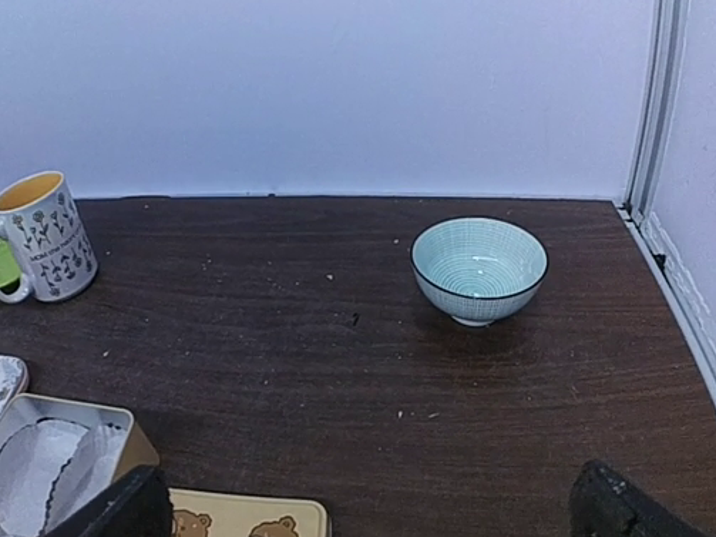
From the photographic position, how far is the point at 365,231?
1.737 feet

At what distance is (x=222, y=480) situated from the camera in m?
0.295

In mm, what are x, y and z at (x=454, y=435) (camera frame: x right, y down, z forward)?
(66, 115, 315)

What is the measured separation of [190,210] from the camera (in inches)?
23.57

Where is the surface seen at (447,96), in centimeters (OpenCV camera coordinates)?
(10.4, -19.9, 52.9)

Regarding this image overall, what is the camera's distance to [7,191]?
1.384ft

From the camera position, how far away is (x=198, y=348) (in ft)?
1.310

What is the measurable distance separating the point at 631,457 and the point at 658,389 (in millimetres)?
72

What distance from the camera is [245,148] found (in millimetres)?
603

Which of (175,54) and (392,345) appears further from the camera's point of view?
(175,54)

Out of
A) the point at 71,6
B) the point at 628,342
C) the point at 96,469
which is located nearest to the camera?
the point at 96,469

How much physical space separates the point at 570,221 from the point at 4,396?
61.0 cm

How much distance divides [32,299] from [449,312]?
0.448 m

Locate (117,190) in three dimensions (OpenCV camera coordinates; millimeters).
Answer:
(-367, -115, 668)

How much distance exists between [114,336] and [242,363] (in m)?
0.139

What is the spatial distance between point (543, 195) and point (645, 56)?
22.4cm

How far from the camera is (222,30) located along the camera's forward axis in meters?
0.511

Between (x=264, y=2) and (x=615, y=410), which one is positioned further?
(x=264, y=2)

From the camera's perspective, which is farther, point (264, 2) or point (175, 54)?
point (175, 54)

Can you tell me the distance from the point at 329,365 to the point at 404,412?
0.075 meters

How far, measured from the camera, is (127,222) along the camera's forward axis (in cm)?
58.5

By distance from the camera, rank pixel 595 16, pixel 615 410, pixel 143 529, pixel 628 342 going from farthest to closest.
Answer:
pixel 595 16 > pixel 628 342 > pixel 615 410 > pixel 143 529

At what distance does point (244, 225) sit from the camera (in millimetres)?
557
